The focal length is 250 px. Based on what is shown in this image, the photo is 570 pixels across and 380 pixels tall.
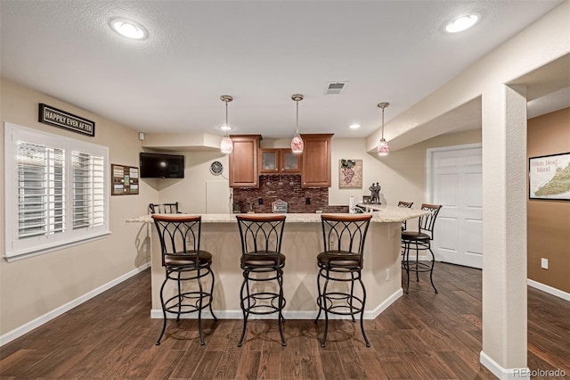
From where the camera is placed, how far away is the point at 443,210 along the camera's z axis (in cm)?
468

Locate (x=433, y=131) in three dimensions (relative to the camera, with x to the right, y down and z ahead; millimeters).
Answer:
(1941, -764, 3254)

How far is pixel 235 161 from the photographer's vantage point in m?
4.76

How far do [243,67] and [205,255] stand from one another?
1.76 meters

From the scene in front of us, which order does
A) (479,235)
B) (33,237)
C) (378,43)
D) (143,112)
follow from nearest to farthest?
1. (378,43)
2. (33,237)
3. (143,112)
4. (479,235)

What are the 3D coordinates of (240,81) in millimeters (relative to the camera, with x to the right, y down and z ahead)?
(-435, -1046, 2402)

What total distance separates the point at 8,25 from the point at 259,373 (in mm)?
2960

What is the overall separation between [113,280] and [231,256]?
229cm

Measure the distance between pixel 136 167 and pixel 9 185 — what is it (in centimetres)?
206

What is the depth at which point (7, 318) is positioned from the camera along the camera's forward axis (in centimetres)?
236

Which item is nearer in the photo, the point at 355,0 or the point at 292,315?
the point at 355,0

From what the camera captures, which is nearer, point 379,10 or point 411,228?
point 379,10

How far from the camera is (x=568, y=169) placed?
310 centimetres

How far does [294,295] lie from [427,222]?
331 centimetres

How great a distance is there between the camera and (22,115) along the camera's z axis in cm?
251

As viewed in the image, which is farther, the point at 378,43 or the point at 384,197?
the point at 384,197

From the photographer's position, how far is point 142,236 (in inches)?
176

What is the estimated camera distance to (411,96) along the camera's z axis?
280 centimetres

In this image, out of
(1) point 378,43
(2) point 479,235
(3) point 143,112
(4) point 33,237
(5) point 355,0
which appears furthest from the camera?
(2) point 479,235

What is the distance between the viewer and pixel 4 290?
2326mm

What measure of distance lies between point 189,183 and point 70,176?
213 centimetres

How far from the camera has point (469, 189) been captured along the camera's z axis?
440 centimetres

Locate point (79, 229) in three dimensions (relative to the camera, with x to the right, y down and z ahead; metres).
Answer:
(-2.62, 0.51, 3.17)
